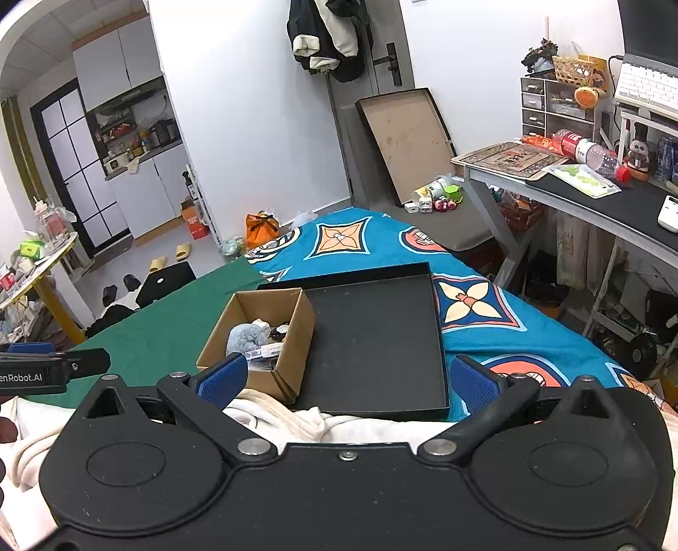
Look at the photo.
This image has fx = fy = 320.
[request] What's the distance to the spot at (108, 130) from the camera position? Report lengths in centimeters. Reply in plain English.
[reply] The spot at (108, 130) sits about 219.9 centimetres away.
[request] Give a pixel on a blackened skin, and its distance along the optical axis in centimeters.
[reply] I can't spot any blackened skin.
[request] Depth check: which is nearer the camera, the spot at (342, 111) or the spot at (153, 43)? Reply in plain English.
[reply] Going with the spot at (342, 111).
